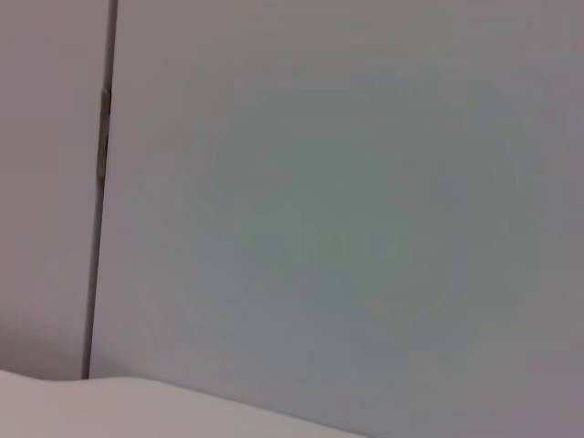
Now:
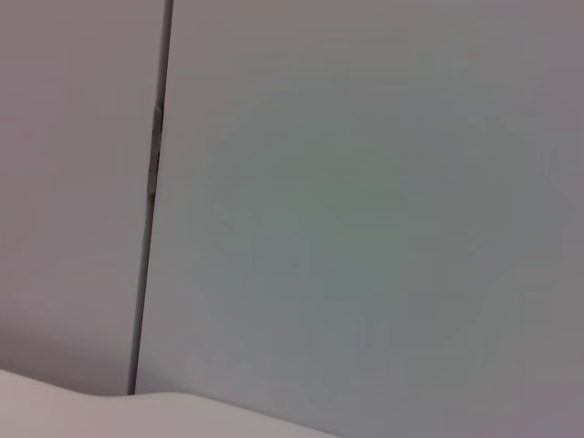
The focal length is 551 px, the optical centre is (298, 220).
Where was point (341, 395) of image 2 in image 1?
[292, 376]
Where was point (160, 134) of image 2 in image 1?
[108, 117]
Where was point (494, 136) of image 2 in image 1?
[433, 118]
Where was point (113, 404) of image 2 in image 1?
[64, 389]
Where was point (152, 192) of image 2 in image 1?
[102, 176]
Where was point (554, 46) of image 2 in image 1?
[488, 30]
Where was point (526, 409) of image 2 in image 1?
[470, 385]
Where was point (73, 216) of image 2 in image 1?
[22, 200]
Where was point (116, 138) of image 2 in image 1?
[64, 120]
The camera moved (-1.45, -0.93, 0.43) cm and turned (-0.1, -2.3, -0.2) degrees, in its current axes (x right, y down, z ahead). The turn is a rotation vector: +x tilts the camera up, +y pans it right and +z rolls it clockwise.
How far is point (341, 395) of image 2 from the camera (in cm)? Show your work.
In image 1: (292, 376)
Lens distortion: small
With the camera's turn undone = (292, 376) rotated by (0.1, 2.3, 0.2) degrees = (314, 375)
Disparity in x = 314 − 341 = -27 px
Pixels from centre = 314 − 298 = 16 px
Depth = (focal length × move right − pixels from centre × move ahead) / disparity = (551 × (-1.45) − 16 × 0.43) / (-27) = (-798.95 − 6.88) / (-27) = -805.83 / (-27) = 29.8 cm
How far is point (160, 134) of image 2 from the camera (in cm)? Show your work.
In image 1: (108, 117)
Lens distortion: small
With the camera's turn undone = (108, 117) rotated by (0.1, 2.3, 0.2) degrees = (133, 117)
Disparity in x = 133 − 160 = -27 px
Pixels from centre = 133 − 298 = -165 px
Depth = (focal length × move right − pixels from centre × move ahead) / disparity = (551 × (-1.45) − (-165) × 0.43) / (-27) = (-798.95 − (-70.95)) / (-27) = -728 / (-27) = 27.0 cm
